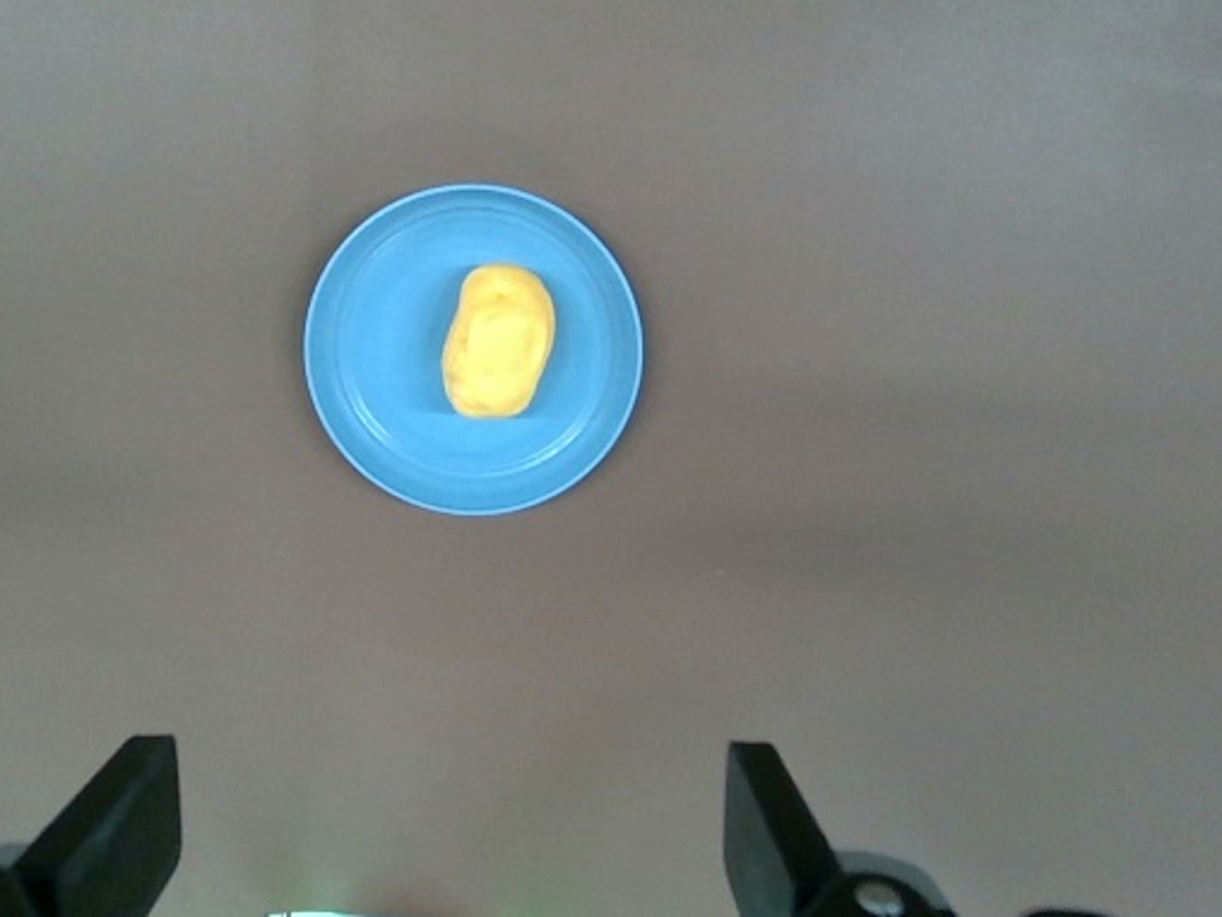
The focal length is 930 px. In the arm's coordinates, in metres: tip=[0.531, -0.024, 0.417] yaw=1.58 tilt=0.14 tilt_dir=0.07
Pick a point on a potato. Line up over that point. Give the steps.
Potato: at (499, 345)
Spot straight below the gripper: (491, 362)
Error right in the picture ≈ 0.005 m
Error up in the picture ≈ 0.010 m
Picture right, in the arm's axes = (cos(yaw), sin(yaw)) = (cos(1.58), sin(1.58)) = (-0.009, 1.000)
Picture up, in the arm's axes = (-sin(yaw), cos(yaw)) = (-1.000, -0.009)
Move = error right · picture right + error up · picture up = 0.005 · (-0.009, 1.000) + 0.010 · (-1.000, -0.009) = (-0.010, 0.005) m
Goal = tip + move = (0.531, -0.024) + (-0.010, 0.005) = (0.521, -0.019) m
Distance to move = √((-0.010)² + 0.005²) = 0.011 m
Lined up to begin with (within 0.02 m)? 0.011 < 0.02, so yes
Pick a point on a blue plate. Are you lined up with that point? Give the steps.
Blue plate: at (386, 297)
Spot straight below the gripper: (491, 362)
Error right in the picture ≈ -0.062 m
Error up in the picture ≈ 0.031 m
Picture right, in the arm's axes = (cos(yaw), sin(yaw)) = (cos(1.58), sin(1.58)) = (-0.009, 1.000)
Picture up, in the arm's axes = (-sin(yaw), cos(yaw)) = (-1.000, -0.009)
Move = error right · picture right + error up · picture up = -0.062 · (-0.009, 1.000) + 0.031 · (-1.000, -0.009) = (-0.030, -0.062) m
Goal = tip + move = (0.531, -0.024) + (-0.030, -0.062) = (0.501, -0.086) m
Distance to move = √((-0.030)² + (-0.062)²) = 0.069 m
Lined up (within 0.02 m)? 0.069 ≥ 0.02, so no
